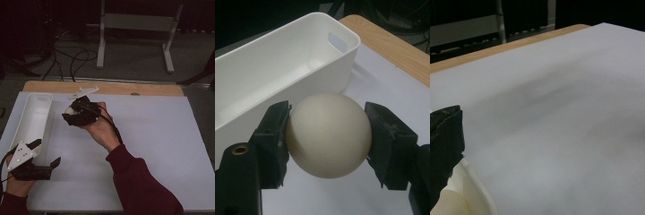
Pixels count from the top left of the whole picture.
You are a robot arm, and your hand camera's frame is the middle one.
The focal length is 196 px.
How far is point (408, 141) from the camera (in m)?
0.070
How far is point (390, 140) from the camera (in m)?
0.071
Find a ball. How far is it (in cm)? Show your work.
Position in the image: (328, 136)
Edge pixels: (287, 135), (371, 135)
Size in the image = 371 − 287 = 84 px
True size ≈ 3.7 cm
Depth = focal length × true size ÷ size in the image = 196 × 3.7 ÷ 84 = 8.6 cm
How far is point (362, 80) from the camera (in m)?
0.338
